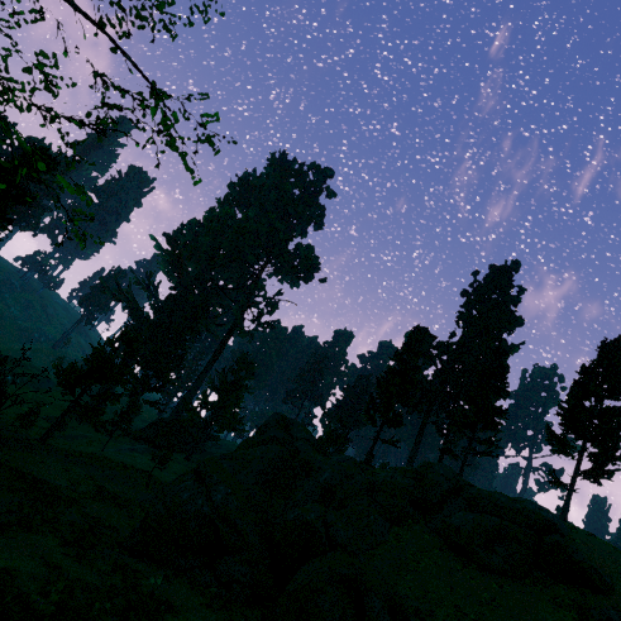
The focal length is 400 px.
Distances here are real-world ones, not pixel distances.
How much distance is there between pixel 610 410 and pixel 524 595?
53.4 ft

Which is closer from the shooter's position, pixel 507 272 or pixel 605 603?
pixel 605 603

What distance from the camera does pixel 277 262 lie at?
239 feet

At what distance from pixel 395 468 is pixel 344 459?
4.50 meters

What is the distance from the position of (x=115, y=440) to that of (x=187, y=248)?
1557 inches

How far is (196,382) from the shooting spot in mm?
64549

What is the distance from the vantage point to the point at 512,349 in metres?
57.2

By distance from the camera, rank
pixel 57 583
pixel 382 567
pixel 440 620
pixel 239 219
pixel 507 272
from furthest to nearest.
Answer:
pixel 239 219 → pixel 507 272 → pixel 382 567 → pixel 440 620 → pixel 57 583

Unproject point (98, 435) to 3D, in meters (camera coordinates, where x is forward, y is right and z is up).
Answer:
(53.12, -28.88, -17.05)

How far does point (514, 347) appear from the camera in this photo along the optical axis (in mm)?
57282

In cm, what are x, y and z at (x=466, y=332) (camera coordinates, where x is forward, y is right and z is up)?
(5839, 2219, -325)

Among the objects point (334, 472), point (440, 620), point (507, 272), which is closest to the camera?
point (440, 620)

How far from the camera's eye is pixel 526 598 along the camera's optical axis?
19018 mm

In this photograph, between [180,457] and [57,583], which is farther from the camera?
[180,457]

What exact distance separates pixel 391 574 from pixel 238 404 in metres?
39.1

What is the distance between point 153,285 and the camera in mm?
76172

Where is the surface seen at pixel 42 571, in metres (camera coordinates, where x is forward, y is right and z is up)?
(11.02, -7.78, -7.55)

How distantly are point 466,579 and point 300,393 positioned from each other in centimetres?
5858

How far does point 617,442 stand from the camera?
27.9 metres

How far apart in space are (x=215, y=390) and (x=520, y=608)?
44.3 meters

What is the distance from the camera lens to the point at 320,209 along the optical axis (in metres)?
80.5

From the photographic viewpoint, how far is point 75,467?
1114 inches

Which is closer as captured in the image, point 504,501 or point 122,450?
point 504,501
